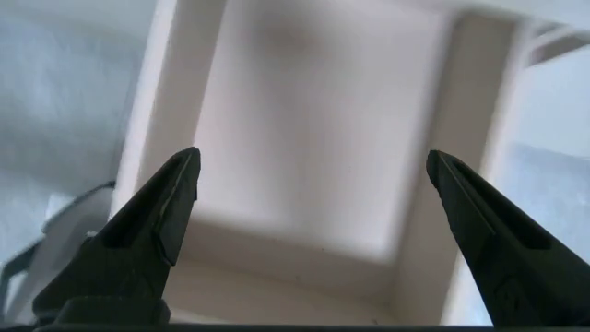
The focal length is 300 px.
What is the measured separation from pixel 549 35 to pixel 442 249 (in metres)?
0.22

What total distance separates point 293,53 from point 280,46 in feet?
0.07

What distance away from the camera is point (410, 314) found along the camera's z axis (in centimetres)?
36.4

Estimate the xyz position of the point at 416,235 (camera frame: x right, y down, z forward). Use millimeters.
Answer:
(160, 94, 397)

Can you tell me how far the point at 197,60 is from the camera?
0.36 m

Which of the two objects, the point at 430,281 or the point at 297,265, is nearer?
the point at 430,281

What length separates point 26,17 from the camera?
22.69 inches

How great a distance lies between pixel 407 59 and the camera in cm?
41.7

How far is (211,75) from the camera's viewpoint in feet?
1.38

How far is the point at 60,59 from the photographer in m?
0.77

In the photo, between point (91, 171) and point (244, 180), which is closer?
point (244, 180)

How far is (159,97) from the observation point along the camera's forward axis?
28.8 cm

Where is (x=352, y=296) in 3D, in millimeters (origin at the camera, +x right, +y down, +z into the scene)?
(86, 197, 449)

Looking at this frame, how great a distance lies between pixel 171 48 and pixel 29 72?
2.462ft

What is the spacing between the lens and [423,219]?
1.259 ft

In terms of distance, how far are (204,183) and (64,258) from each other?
1.269 feet

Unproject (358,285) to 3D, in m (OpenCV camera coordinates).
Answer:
(0.094, 0.180, 0.448)

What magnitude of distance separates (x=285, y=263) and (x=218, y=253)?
101 mm

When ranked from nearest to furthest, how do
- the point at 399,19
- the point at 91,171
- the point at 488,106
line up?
the point at 488,106
the point at 399,19
the point at 91,171

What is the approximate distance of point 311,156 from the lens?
43.5cm

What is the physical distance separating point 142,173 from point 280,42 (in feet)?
0.84

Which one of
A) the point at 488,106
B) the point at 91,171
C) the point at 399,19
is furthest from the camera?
the point at 91,171

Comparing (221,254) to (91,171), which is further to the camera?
(91,171)
